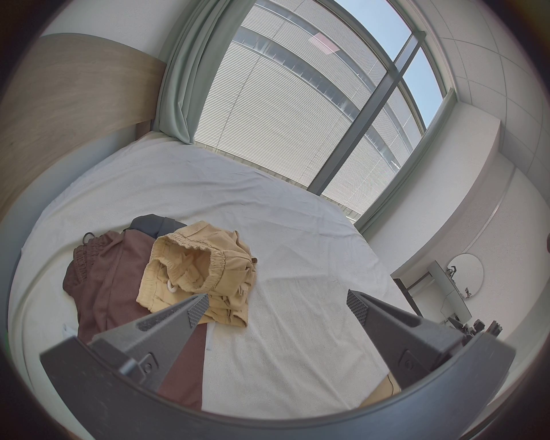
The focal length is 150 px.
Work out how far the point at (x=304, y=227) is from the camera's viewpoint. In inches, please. It's roughly 32.9 in from the lens.
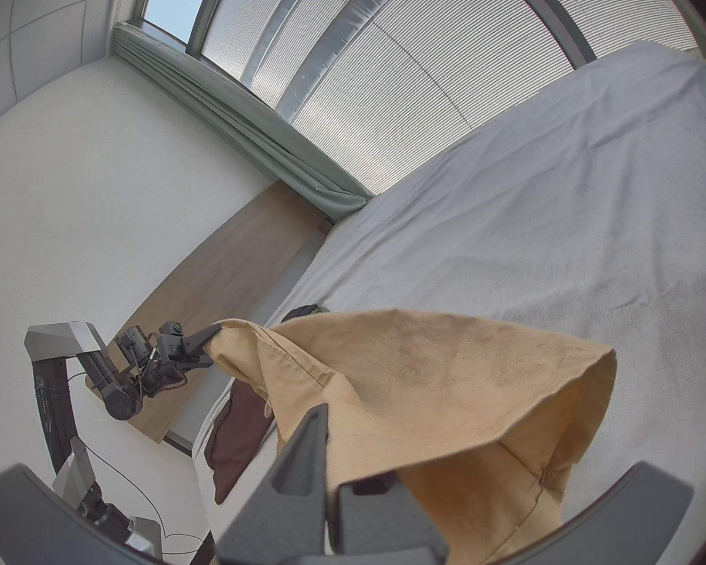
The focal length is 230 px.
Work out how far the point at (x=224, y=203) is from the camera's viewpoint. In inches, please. It's roughly 43.3 in from the lens.
